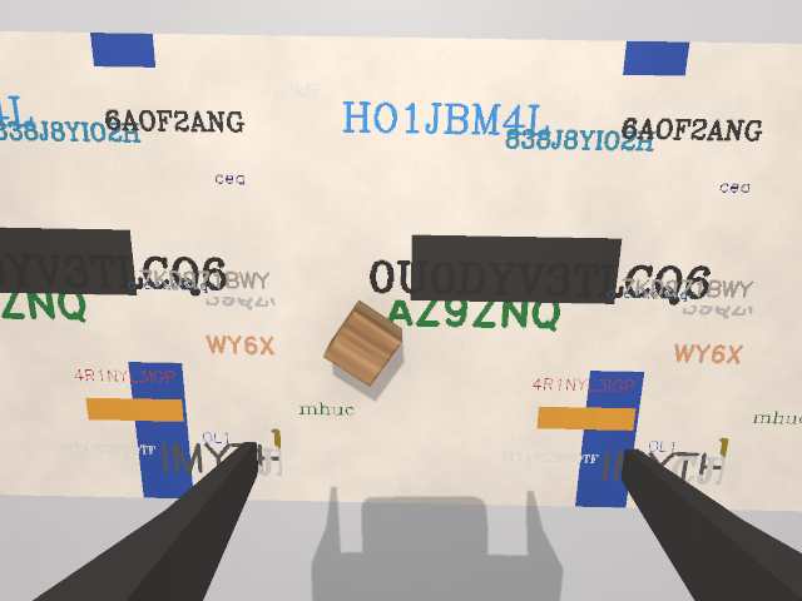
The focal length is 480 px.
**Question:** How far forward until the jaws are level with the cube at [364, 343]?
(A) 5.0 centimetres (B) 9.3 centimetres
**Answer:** B

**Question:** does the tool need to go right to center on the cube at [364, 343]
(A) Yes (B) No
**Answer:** B

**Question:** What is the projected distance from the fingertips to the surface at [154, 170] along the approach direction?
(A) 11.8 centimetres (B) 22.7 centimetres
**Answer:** A

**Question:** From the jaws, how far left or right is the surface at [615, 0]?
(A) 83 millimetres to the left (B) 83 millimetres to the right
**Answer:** B

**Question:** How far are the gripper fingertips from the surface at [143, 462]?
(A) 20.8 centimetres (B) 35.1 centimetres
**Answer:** A

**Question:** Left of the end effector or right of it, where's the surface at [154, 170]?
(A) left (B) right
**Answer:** A

